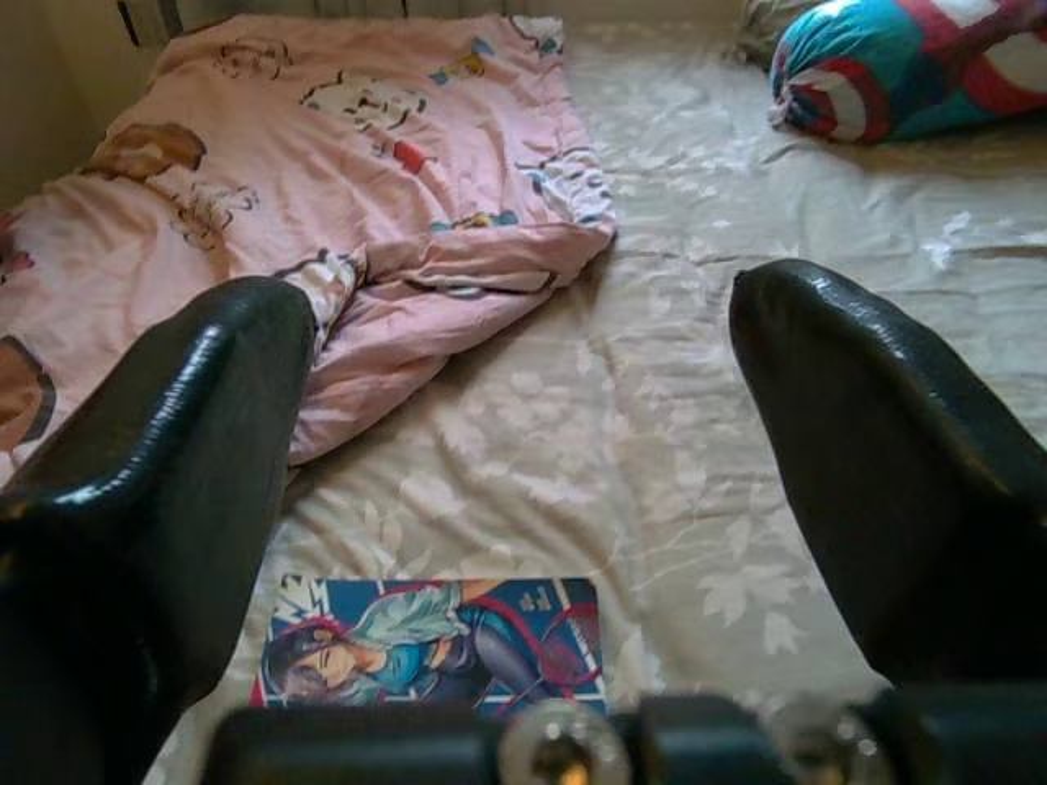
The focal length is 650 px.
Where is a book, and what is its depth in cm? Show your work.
Position in the image: (435, 641)
Opposite edges: (264, 643), (601, 647)
Size in pixels = √((601 - 264)² + (647 - 643)²) = 337 px
Physical size ≈ 15.2 cm
Distance = focal length · physical size / size in pixels = 650 · 15.2 / 337 = 29.3 cm
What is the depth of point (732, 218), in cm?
59.5
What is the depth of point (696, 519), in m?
0.36
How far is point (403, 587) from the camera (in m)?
0.31
